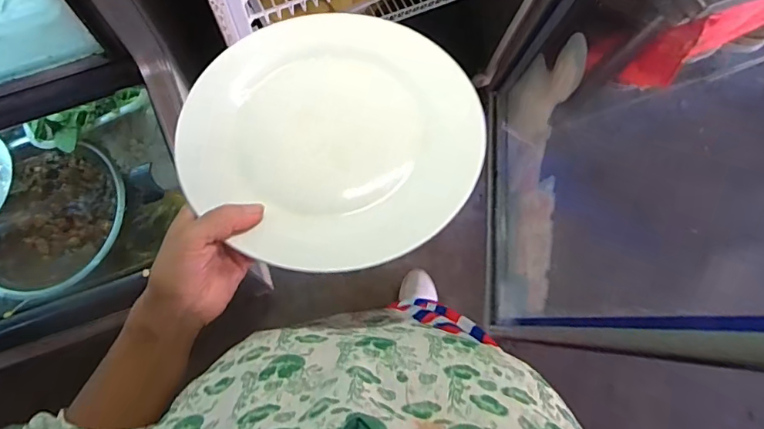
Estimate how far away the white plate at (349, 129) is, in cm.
39.9
